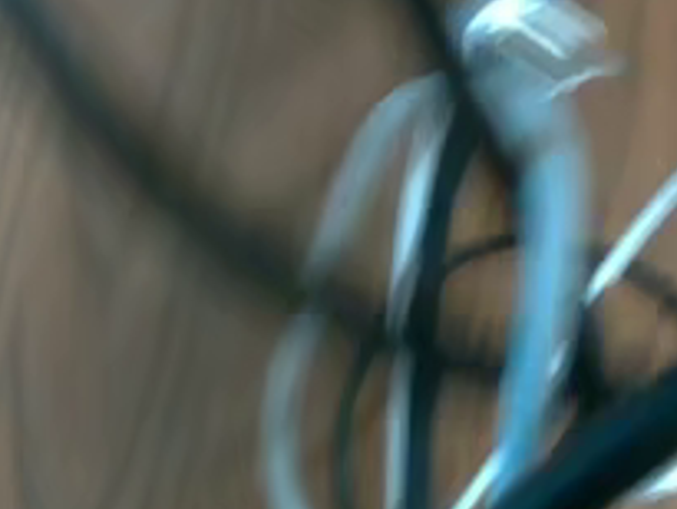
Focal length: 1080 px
(1) Depth of the surface at x=338, y=500 from the viewer in centimetres? Number only.
Solution: 35.3
(2) Depth of the surface at x=41, y=451 from the viewer in centimetres? Number only.
Solution: 42.0
(3) Depth of the surface at x=460, y=209 from the viewer in centimetres? Number only.
Solution: 35.2
(4) Depth of the surface at x=675, y=21 from the viewer in centimetres? Number only.
Solution: 32.8
(5) Depth of the surface at x=305, y=332 from the viewer in centimetres? Number only.
Solution: 37.1
(6) Depth of the surface at x=467, y=494 from the viewer in centimetres? Number only.
Solution: 32.9
(7) What's the range from the camera to the surface at x=226, y=289 in centimetres? Number only.
Solution: 39.2
(8) Can you estimate how far the surface at x=226, y=289 is from the surface at x=460, y=209 in centimetres? Number only.
Solution: 9.3
